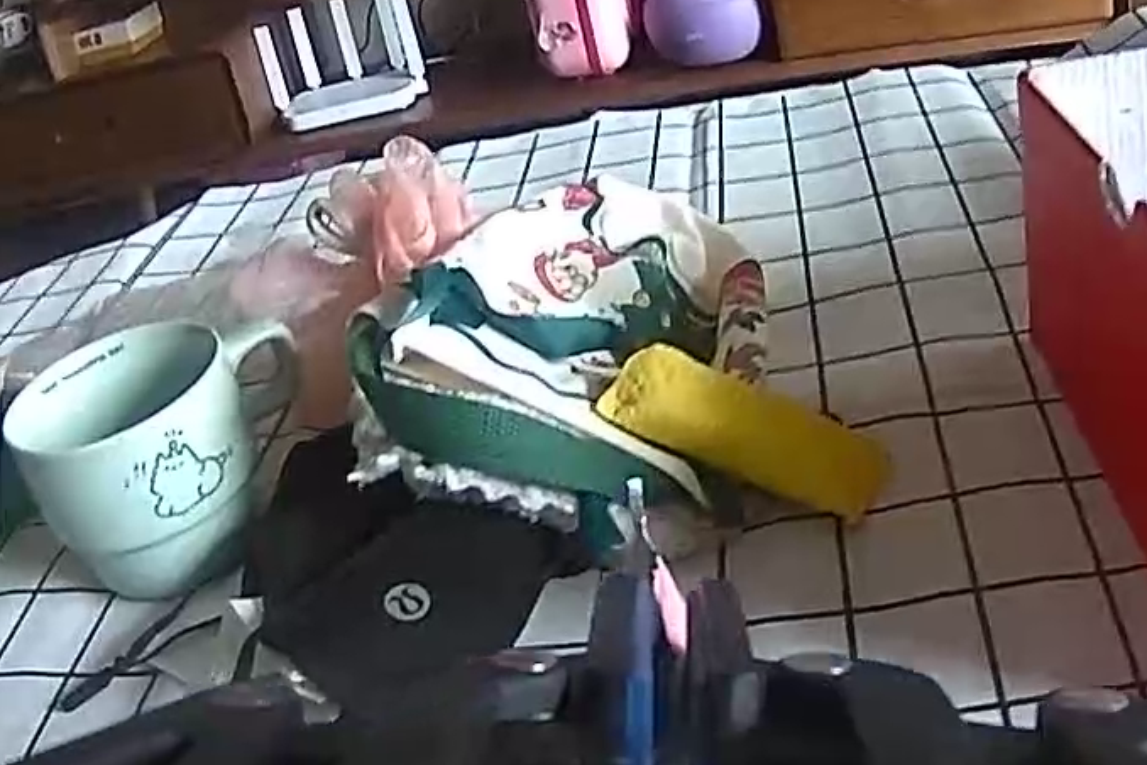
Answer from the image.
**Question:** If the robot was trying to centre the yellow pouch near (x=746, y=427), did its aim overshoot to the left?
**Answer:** Yes

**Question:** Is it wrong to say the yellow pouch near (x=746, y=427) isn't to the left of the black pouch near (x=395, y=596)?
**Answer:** No

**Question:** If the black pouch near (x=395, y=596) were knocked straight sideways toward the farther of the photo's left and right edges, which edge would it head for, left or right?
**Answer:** Right

